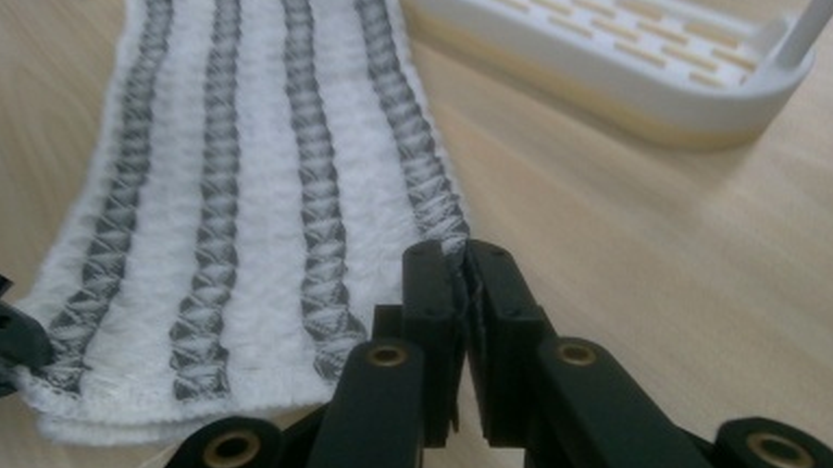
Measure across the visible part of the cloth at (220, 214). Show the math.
Physical span ≈ 14.0 cm
Opposite edges: (70, 214), (462, 214)
Span in pixels = 462 - 70 = 392 px
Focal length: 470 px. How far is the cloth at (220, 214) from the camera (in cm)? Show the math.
Distance from the camera = focal length × physical span / span in pixels = 470 × 14.0 / 392 = 16.8 cm
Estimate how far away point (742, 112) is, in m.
0.15
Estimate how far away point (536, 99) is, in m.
0.19
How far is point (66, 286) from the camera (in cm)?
14.1
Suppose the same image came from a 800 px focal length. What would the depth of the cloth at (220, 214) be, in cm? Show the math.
Distance from the camera = focal length × physical span / span in pixels = 800 × 14.0 / 392 = 28.6 cm
